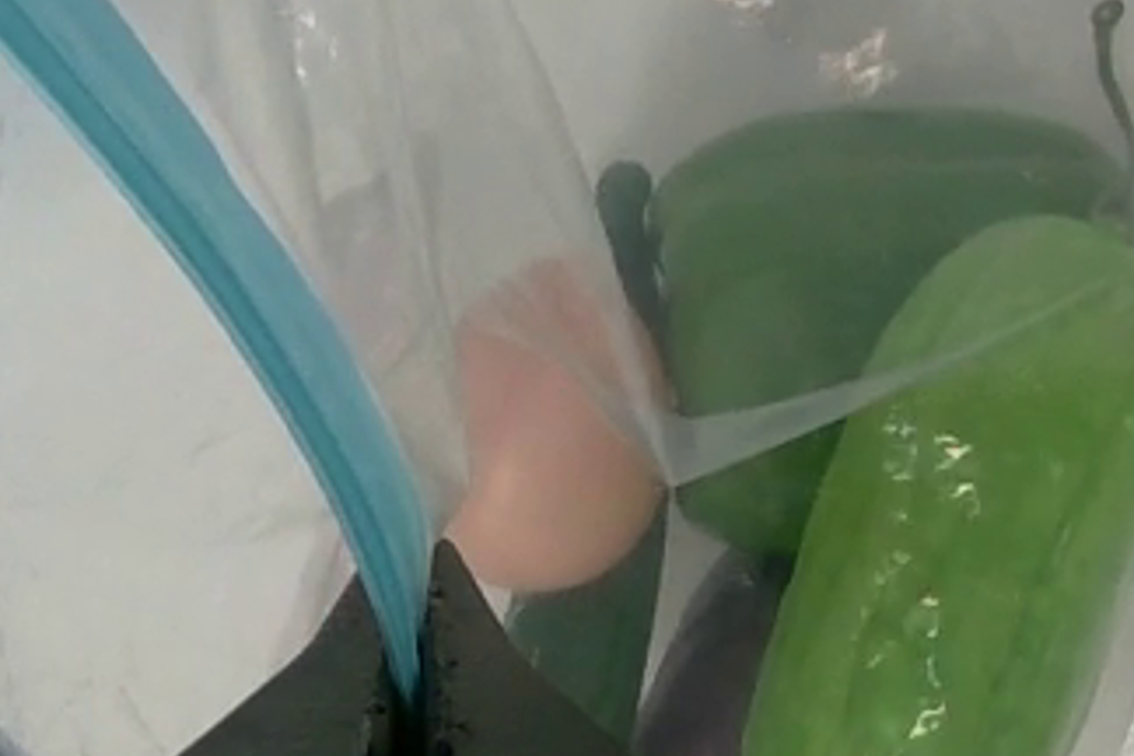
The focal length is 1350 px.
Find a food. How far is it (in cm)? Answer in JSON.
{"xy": [565, 491], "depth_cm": 27.4}
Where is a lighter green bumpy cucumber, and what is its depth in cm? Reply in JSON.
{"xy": [995, 491], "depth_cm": 23.5}
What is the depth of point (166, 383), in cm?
38.3
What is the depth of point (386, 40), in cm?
32.7
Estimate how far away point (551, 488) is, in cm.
27.4
